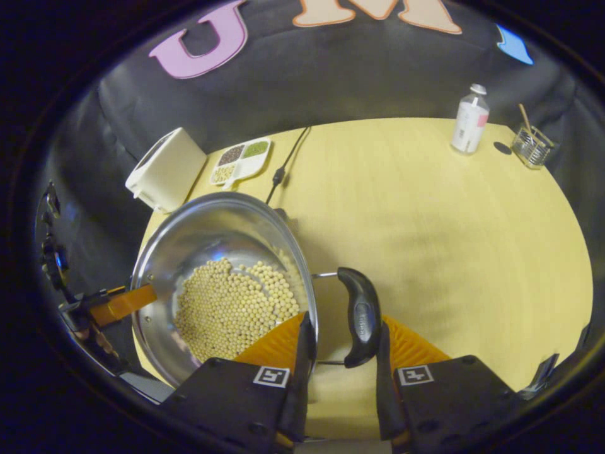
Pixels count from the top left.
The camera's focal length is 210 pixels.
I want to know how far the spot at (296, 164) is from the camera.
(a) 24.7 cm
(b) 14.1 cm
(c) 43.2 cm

c

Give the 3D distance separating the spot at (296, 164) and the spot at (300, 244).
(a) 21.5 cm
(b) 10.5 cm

a

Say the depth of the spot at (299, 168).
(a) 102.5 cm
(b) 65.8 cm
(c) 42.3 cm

c

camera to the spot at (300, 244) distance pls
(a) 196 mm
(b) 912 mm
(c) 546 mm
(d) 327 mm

d

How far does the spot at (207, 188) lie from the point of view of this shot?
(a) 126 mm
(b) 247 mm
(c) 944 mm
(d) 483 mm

d

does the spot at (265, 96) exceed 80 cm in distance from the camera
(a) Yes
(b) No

b

